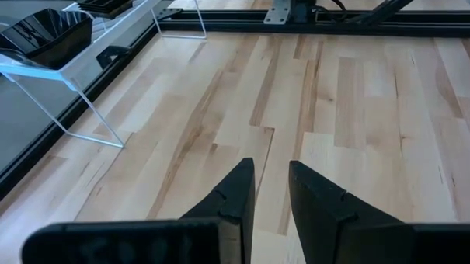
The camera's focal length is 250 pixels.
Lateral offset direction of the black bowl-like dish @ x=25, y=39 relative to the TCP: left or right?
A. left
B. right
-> A
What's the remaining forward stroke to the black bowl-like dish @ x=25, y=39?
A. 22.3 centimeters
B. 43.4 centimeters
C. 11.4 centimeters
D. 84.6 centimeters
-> A
